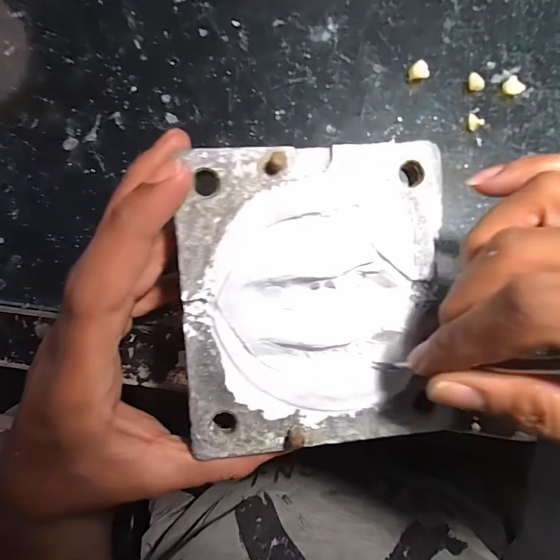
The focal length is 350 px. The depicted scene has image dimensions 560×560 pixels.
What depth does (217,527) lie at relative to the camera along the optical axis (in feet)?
0.90

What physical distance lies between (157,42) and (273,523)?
342mm

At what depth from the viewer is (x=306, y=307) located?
15.4 centimetres

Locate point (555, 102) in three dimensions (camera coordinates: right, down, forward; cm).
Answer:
(16.3, -10.5, 21.1)

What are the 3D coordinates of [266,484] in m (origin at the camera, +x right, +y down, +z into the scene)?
(-0.012, 0.177, 0.308)

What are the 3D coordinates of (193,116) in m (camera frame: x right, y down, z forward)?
(-0.052, -0.098, 0.213)

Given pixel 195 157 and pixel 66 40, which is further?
pixel 66 40

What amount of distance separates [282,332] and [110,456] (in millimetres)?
83

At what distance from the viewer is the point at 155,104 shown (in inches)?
8.46

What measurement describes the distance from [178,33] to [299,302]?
0.630 ft

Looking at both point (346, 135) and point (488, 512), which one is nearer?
point (346, 135)

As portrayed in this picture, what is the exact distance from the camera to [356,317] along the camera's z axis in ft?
0.51

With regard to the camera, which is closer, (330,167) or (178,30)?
(330,167)

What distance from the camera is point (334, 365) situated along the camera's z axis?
156 mm

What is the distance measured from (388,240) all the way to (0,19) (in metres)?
0.28

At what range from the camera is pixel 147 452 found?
5.73 inches

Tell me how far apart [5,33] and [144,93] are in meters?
0.10

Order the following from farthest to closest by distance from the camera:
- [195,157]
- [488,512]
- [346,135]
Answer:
[488,512], [346,135], [195,157]

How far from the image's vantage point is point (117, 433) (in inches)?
5.32

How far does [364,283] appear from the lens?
6.16 inches

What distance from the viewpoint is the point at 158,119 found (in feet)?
0.70

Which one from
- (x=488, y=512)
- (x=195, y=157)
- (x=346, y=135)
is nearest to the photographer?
(x=195, y=157)

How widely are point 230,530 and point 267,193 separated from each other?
0.26 metres
